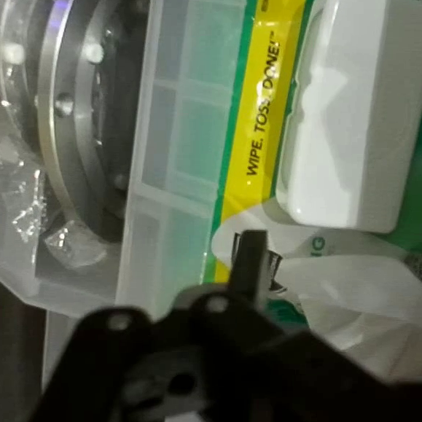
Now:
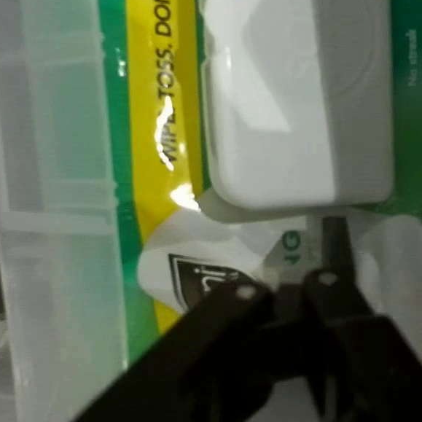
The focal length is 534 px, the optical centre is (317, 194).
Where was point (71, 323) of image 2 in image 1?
[165, 265]
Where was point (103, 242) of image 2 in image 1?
[199, 220]
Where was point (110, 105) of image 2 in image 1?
[224, 134]
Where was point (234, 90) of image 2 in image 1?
[306, 145]
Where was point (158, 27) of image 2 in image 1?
[264, 82]
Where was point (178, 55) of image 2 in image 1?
[273, 103]
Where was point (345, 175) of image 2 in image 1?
[364, 213]
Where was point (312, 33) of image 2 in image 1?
[366, 117]
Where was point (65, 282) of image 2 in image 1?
[168, 238]
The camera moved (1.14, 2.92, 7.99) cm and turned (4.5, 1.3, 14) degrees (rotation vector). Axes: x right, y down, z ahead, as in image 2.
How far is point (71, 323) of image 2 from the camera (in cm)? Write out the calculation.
In image 1: (165, 265)
Lens distortion: small
Without the rotation = (165, 265) rotated by (-4.5, -1.3, -14) degrees = (177, 346)
Shift in x = 177 − 71 = 106 px
Pixels from centre = 177 − 317 = -140 px
Depth = (focal length × move right − pixels from centre × move ahead) ÷ shift = (534 × 1.14 − (-140) × 7.99) ÷ 106 = (608.76 − (-1118.6)) ÷ 106 = 1727.36 ÷ 106 = 16.3 cm
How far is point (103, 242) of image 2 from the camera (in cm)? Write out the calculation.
In image 1: (199, 220)
Lens distortion: small
Without the rotation = (199, 220) rotated by (-4.5, -1.3, -14) degrees = (200, 292)
Shift in x = 200 − 103 = 97 px
Pixels from centre = 200 − 317 = -117 px
Depth = (focal length × move right − pixels from centre × move ahead) ÷ shift = (534 × 1.14 − (-117) × 7.99) ÷ 97 = (608.76 − (-934.83)) ÷ 97 = 1543.59 ÷ 97 = 15.9 cm
